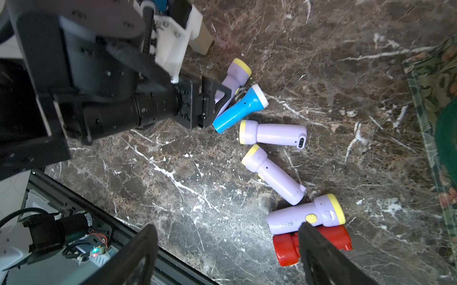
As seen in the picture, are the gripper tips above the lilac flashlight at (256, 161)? no
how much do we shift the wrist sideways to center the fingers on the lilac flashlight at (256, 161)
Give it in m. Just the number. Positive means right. 0.050
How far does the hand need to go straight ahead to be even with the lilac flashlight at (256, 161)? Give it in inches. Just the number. 7.2
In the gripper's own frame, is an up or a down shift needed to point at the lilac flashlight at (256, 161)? down
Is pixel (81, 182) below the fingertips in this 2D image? no
